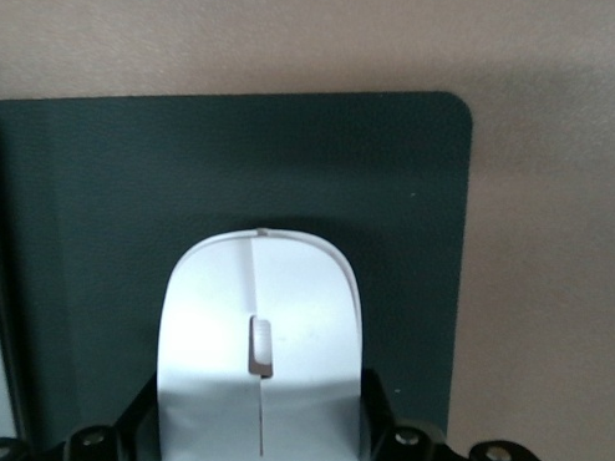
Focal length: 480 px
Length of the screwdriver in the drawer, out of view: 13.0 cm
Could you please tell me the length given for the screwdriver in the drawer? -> The screwdriver's length is given as 13.0 cm.
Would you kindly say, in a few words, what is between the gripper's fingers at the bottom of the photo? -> A computer mouse
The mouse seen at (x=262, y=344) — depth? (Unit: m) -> 0.131
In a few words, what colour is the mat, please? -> Dark green
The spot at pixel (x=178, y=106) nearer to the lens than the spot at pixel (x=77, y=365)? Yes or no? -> yes
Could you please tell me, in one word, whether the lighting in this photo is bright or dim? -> Dim
